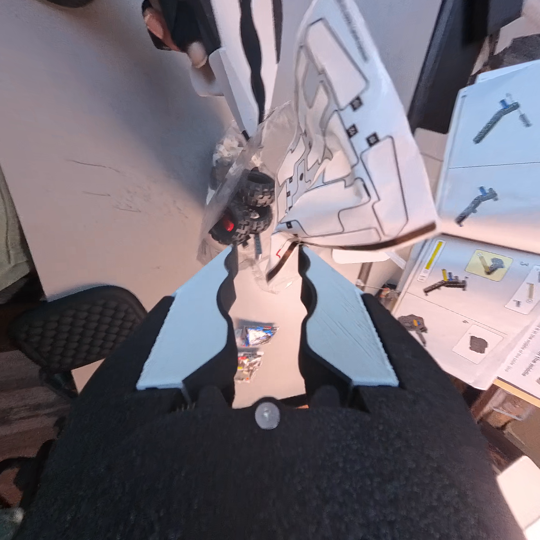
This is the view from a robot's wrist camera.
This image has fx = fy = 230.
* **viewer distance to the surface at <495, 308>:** 27.1 centimetres
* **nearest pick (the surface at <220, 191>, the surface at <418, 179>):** the surface at <418, 179>
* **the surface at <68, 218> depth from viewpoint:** 31.1 centimetres
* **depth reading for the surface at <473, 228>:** 25.9 centimetres
